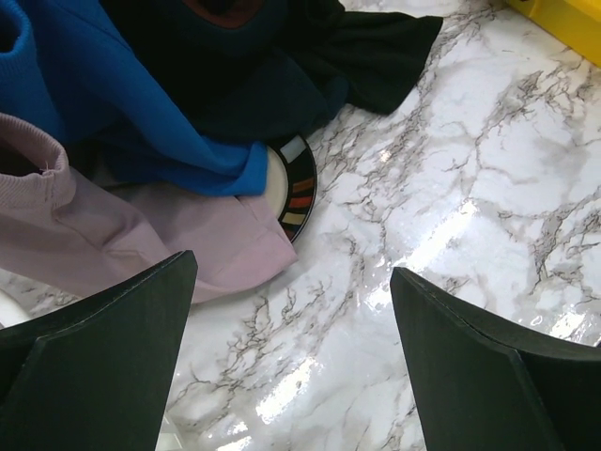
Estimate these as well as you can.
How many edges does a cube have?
A cube has 12 edges.
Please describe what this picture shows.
The picture shows a dark two-fingered gripper above a white marble-patterned surface, with blue, pale pink and dark fabric items partly covering a round plate with a patterned rim, and part of a yellow object in the upper right corner.
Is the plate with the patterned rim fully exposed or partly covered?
The plate is partly covered by fabric.
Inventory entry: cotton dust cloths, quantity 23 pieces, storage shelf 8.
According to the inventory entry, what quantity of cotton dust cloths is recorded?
The recorded quantity is 23 pieces.
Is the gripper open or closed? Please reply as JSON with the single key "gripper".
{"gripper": "open"}
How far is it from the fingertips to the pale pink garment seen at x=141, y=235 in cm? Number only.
23.3
